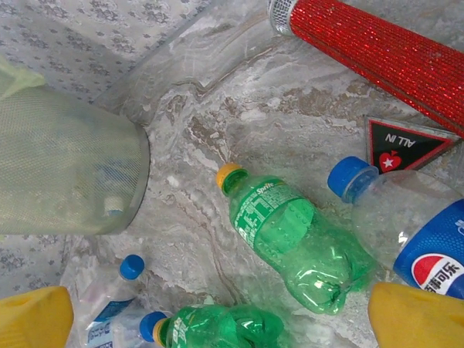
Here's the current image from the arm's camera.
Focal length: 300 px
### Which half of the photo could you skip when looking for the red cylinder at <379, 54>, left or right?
Left

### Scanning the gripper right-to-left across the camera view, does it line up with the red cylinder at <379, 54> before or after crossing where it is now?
Before

